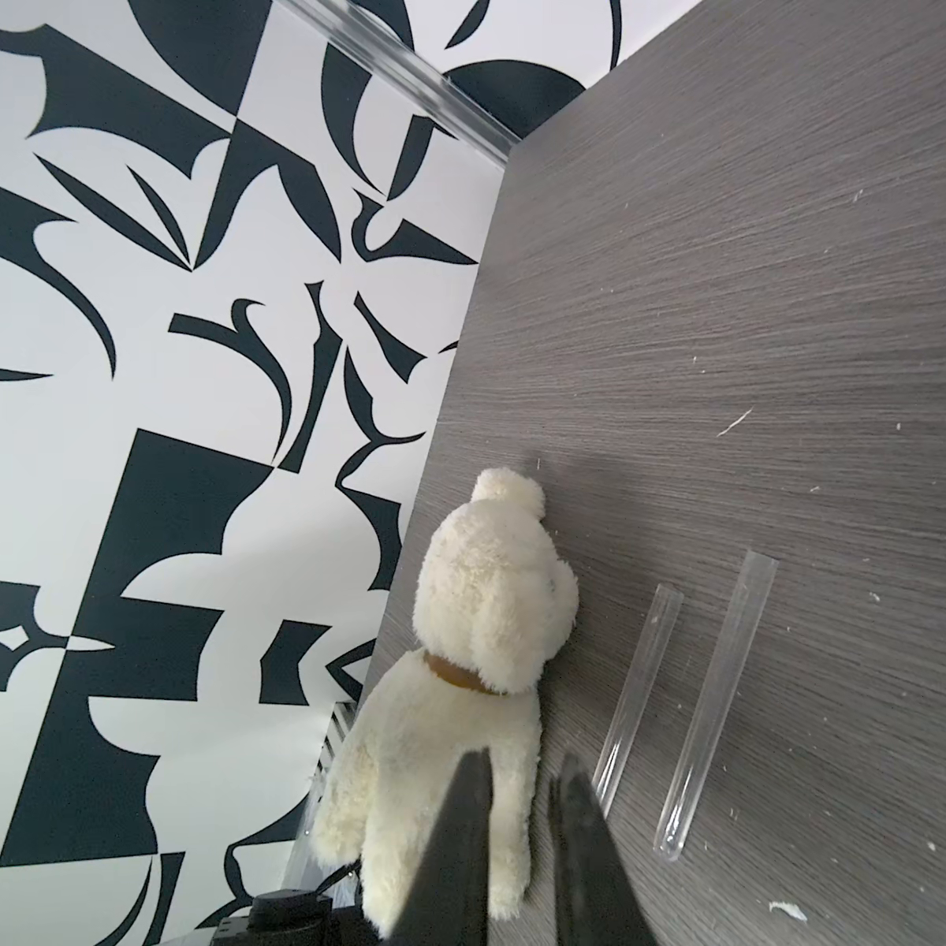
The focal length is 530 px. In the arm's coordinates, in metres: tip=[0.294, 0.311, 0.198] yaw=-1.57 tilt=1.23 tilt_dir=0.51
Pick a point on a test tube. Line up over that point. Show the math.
Test tube: at (743, 616)
Spot straight below the gripper: (544, 779)
Gap right in the picture: about -0.069 m, ignoring height (the point only appears right of the landing spot because of the viewpoint)
Gap up in the picture: about 0.071 m
Picture right, in the arm's axes = (cos(yaw), sin(yaw)) = (cos(-1.57), sin(-1.57)) = (0.001, -1.000)
Picture up, in the arm's axes = (-sin(yaw), cos(yaw)) = (1.000, 0.001)
Move = gap right * picture right + gap up * picture up = -0.069 * (0.001, -1.000) + 0.071 * (1.000, 0.001) = (0.071, 0.069) m
Target = tip + move = (0.294, 0.311) + (0.071, 0.069) = (0.365, 0.380) m
Distance to move = sqrt(0.071^2 + 0.069^2) = 0.099 m
Lined up before moving (within 0.02 m)? 0.099 >= 0.02, so no
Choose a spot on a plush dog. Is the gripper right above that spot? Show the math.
Plush dog: at (454, 701)
Spot straight below the gripper: (544, 779)
Gap right in the picture: about -0.217 m
Gap up in the picture: about 0.041 m
Picture right, in the arm's axes = (cos(yaw), sin(yaw)) = (cos(-1.57), sin(-1.57)) = (0.001, -1.000)
Picture up, in the arm's axes = (-sin(yaw), cos(yaw)) = (1.000, 0.001)
Move = gap right * picture right + gap up * picture up = -0.217 * (0.001, -1.000) + 0.041 * (1.000, 0.001) = (0.041, 0.217) m
Target = tip + move = (0.294, 0.311) + (0.041, 0.217) = (0.335, 0.528) m
Distance to move = sqrt(0.041^2 + 0.217^2) = 0.221 m
Lined up (within 0.02 m)? 0.221 >= 0.02, so no
